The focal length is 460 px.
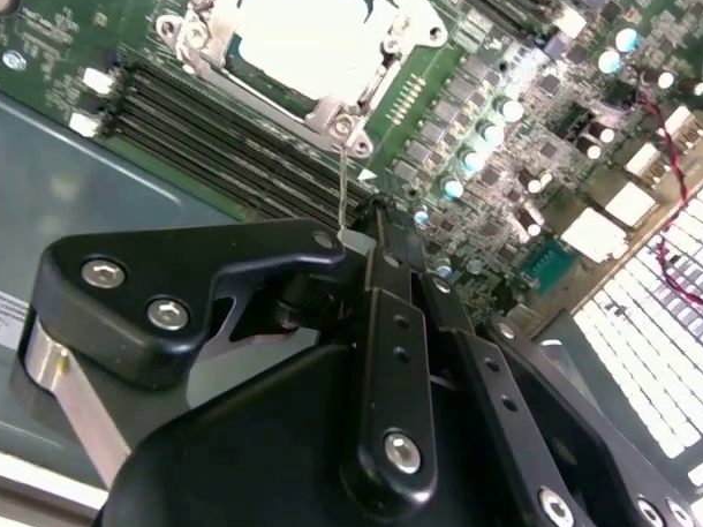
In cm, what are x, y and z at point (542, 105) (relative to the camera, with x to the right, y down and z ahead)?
(8.4, -6.9, 19.8)

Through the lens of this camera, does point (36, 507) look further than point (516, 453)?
Yes

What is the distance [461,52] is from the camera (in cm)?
18.9

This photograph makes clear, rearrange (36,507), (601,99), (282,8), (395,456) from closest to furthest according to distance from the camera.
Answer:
(395,456) → (36,507) → (282,8) → (601,99)

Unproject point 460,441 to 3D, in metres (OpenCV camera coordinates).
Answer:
(0.019, 0.032, 0.081)

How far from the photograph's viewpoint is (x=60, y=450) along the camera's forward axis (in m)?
0.095

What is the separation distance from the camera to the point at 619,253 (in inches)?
7.72

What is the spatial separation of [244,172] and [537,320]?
6.19 inches

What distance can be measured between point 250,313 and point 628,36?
18.1 centimetres

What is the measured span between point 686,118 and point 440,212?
108 mm

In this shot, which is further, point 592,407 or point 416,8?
point 416,8

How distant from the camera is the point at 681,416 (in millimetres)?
142

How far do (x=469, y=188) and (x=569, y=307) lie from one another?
0.072 m

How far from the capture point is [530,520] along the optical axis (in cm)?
6.1

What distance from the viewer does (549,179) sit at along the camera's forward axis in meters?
0.210

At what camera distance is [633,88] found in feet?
0.590

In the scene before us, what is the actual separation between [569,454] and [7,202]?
0.187 m

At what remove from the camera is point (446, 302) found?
0.389ft

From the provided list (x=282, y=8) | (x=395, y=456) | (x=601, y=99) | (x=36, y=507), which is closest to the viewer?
(x=395, y=456)

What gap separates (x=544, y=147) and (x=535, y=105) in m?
0.020

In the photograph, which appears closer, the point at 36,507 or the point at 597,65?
the point at 36,507

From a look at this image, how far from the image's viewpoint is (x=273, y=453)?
2.52 inches

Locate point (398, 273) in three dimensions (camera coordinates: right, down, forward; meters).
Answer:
(0.012, 0.003, 0.118)
